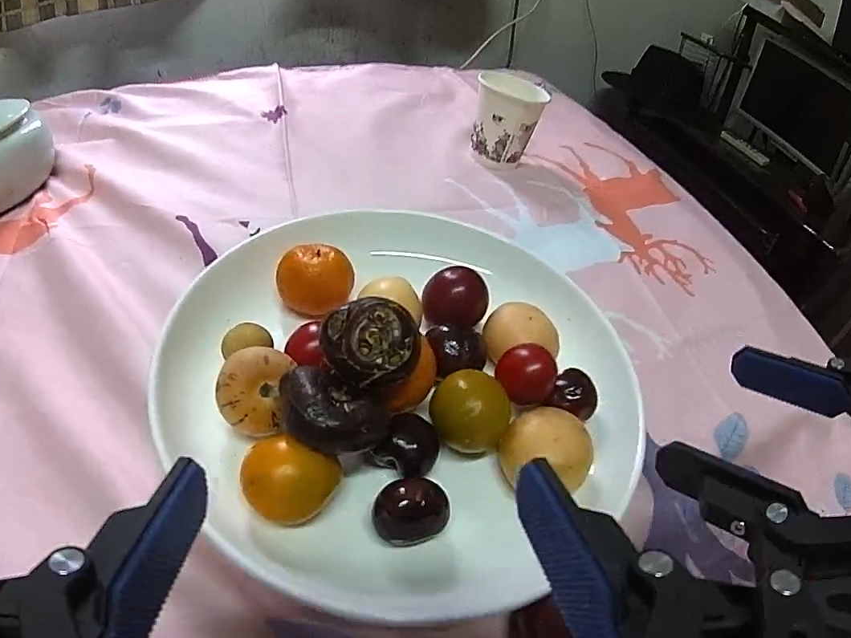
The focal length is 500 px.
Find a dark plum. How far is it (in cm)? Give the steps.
Pixel: (409, 511)
Endpoints: (372, 525), (447, 498)
Span in pixels = √((447 − 372)² + (525 − 498)²) = 80 px
True span ≈ 3.3 cm
Distance = focal length × true span / span in pixels = 500 × 3.3 / 80 = 20.6 cm
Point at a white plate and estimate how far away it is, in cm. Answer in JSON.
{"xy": [199, 311], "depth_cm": 26.0}
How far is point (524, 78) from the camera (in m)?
0.636
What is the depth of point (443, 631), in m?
0.179
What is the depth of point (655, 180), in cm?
45.2
